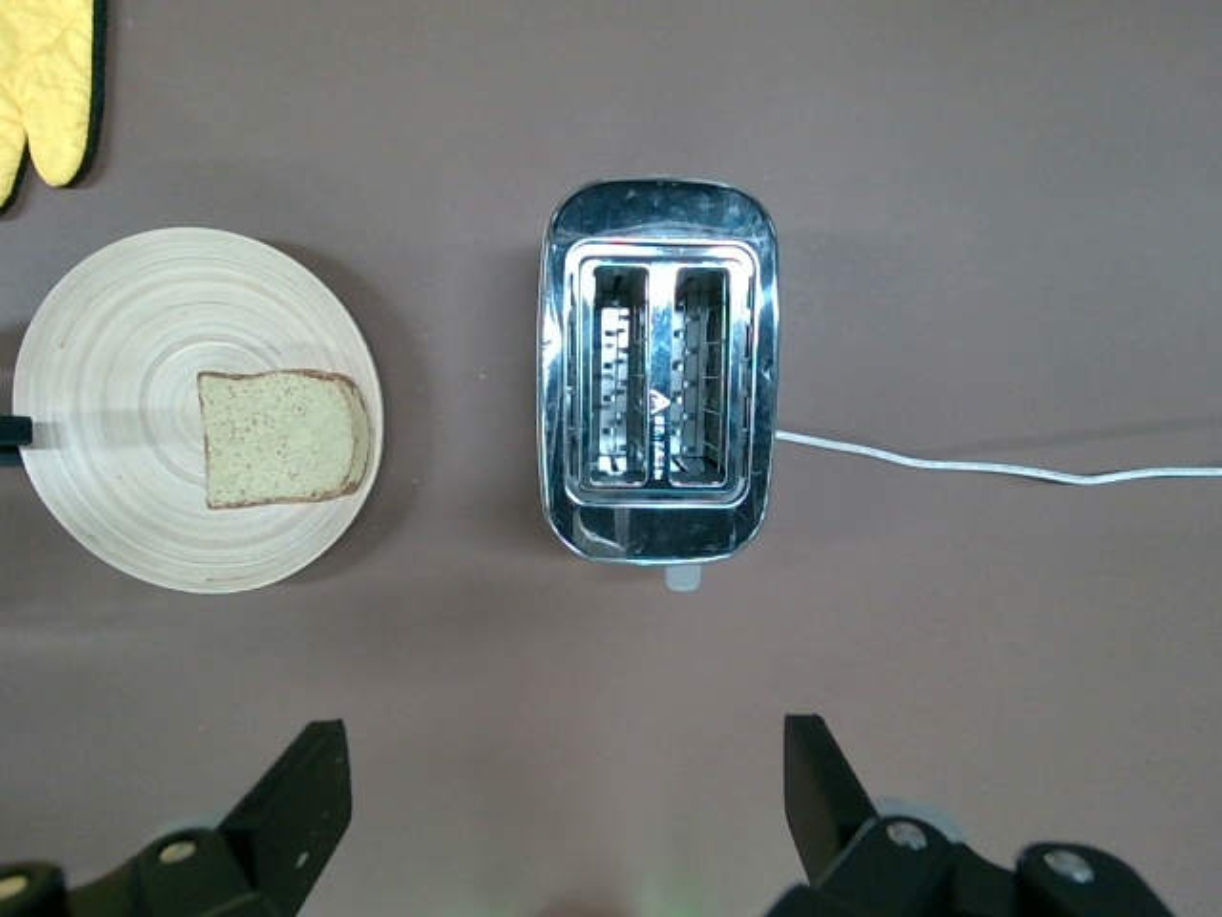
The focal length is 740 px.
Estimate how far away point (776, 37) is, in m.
0.620
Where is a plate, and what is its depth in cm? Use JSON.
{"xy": [113, 476], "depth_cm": 62.5}
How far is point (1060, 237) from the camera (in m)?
0.646
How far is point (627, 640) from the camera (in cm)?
68.0
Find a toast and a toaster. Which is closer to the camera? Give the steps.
Toast: pixel (281, 440), depth: about 60.6 cm
Toaster: pixel (657, 375), depth: about 47.8 cm
Comparison: 47.8 < 60.6
Answer: toaster
